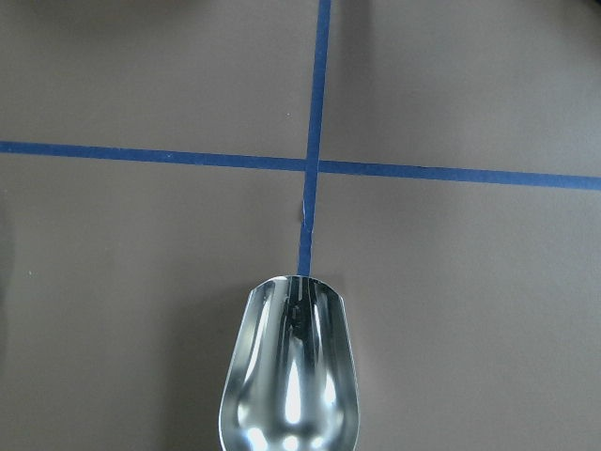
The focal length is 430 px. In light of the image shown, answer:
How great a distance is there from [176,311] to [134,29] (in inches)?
9.47

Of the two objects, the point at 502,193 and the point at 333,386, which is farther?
the point at 502,193

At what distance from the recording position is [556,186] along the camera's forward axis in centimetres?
34.1

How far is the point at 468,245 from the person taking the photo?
0.341 metres

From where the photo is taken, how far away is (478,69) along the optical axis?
13.77 inches

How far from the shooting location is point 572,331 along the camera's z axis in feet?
1.091

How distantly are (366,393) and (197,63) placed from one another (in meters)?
0.301

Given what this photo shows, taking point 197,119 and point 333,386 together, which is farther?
point 197,119

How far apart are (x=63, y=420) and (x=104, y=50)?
0.309 m

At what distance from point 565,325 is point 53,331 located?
1.338 feet

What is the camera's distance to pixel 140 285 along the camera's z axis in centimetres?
35.4

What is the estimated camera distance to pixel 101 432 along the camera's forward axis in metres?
0.348

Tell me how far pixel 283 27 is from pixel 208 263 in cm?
20.5

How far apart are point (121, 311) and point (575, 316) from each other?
1.174 feet

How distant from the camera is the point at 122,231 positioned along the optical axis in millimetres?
358

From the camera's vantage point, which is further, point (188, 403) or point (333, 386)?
point (188, 403)

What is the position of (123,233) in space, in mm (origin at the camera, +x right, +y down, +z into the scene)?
(-147, 8, 358)

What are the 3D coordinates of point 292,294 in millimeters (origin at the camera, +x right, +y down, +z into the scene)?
(-7, 54, 334)

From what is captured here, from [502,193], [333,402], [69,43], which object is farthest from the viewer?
[69,43]

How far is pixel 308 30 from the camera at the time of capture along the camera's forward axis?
360 millimetres

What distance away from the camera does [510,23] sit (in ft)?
1.150

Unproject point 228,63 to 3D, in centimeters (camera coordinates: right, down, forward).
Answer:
(-6.1, -13.4, 36.3)

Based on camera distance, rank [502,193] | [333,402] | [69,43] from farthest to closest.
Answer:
1. [69,43]
2. [502,193]
3. [333,402]
